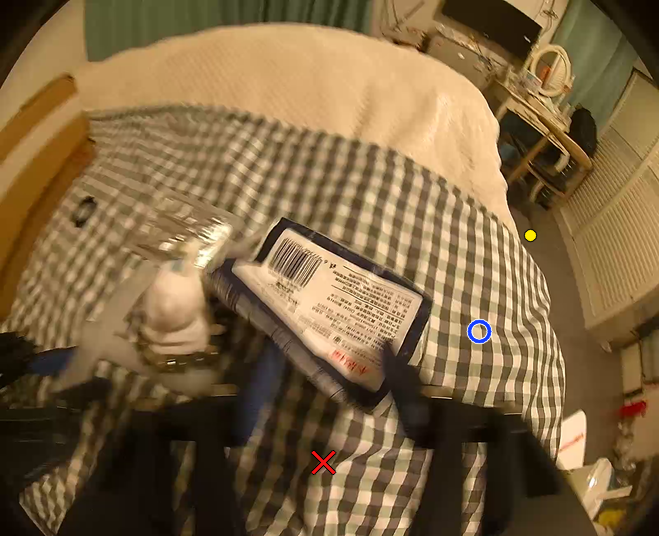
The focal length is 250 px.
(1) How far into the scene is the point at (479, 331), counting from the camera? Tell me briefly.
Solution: The point at (479, 331) is at a depth of 15.6 cm.
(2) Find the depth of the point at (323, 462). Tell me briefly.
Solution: Along the camera's viewing axis, the point at (323, 462) is 12.2 cm out.
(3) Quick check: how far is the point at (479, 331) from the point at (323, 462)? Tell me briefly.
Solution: distance from the point at (479, 331) to the point at (323, 462) is roughly 13.6 cm
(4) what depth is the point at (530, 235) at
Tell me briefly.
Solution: Looking through the camera, the point at (530, 235) is about 126.3 cm away.
